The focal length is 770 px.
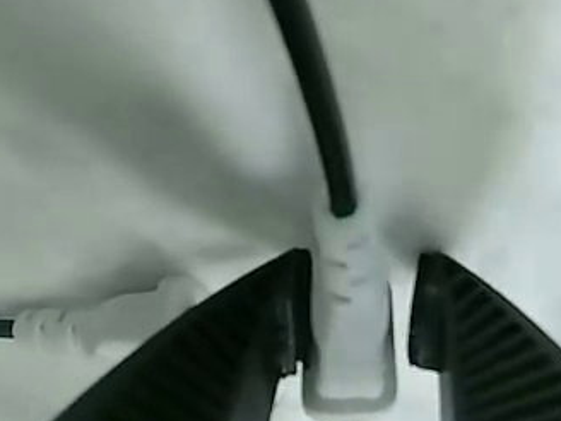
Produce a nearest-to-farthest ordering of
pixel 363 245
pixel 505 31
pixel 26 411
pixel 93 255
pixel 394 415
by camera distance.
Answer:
pixel 505 31 < pixel 363 245 < pixel 93 255 < pixel 394 415 < pixel 26 411

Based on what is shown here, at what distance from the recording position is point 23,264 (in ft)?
0.458

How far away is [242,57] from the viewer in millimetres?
92

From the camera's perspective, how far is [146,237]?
12.7 centimetres

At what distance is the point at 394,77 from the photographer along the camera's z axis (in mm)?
91

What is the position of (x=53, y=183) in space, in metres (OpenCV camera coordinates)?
(-0.034, -0.004, 0.118)

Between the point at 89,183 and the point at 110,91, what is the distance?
0.071 feet

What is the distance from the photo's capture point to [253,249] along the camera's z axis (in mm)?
126

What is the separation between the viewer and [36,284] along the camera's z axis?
145mm

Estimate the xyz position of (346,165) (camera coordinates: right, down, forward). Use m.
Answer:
(0.008, -0.006, 0.098)

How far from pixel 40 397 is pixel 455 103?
0.135 meters

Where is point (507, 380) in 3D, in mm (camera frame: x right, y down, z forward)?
(29, 21, 97)

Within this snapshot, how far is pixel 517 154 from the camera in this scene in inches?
3.88

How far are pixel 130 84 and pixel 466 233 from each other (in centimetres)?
5.2

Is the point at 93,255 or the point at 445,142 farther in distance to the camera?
the point at 93,255

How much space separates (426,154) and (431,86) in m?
0.013

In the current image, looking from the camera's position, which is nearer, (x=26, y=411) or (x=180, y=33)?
(x=180, y=33)

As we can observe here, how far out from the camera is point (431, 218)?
0.112 metres

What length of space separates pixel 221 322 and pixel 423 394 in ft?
0.225

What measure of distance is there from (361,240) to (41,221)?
53mm

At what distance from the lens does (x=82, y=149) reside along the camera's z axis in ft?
0.363

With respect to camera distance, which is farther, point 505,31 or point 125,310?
point 125,310

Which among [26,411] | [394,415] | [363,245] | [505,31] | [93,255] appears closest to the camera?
[505,31]
